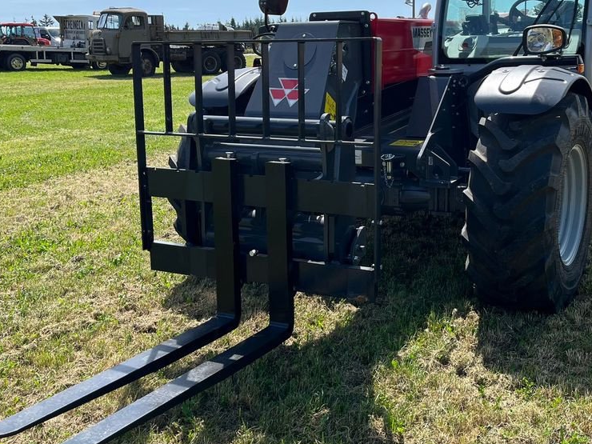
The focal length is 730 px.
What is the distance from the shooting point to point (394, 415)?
3.14m

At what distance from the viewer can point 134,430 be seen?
3.18 m

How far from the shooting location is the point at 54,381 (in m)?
3.73

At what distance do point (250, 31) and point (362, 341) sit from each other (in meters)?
26.3

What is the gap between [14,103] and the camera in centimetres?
1779

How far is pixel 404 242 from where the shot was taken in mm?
5424

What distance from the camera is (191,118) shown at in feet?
15.0

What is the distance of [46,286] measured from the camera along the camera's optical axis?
5.01m

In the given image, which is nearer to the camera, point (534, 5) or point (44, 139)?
point (534, 5)

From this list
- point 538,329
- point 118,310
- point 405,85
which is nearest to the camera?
point 538,329

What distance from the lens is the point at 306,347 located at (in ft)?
12.6

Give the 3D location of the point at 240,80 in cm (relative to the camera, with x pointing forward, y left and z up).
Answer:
(518, 39, 99)

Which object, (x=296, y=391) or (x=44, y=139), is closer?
(x=296, y=391)

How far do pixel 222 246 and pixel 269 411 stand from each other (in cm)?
89

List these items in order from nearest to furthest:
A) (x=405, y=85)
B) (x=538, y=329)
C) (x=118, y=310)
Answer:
(x=538, y=329), (x=118, y=310), (x=405, y=85)

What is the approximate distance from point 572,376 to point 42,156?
324 inches

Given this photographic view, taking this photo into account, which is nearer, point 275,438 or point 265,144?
point 275,438

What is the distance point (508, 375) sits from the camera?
3.43 metres

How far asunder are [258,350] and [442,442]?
1.00 m

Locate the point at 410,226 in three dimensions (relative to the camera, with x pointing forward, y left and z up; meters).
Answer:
(5.83, -0.93, -0.03)

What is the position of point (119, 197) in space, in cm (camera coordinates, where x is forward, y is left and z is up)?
(754, 176, 25)

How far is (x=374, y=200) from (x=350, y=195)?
0.40ft

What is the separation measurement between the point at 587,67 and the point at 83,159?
6910 mm
